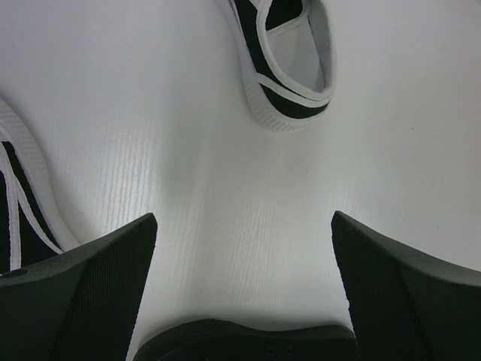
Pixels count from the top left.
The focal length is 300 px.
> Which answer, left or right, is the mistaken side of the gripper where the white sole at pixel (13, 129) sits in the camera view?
Right.
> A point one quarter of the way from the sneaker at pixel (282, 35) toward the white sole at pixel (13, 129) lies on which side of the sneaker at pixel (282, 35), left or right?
Left.
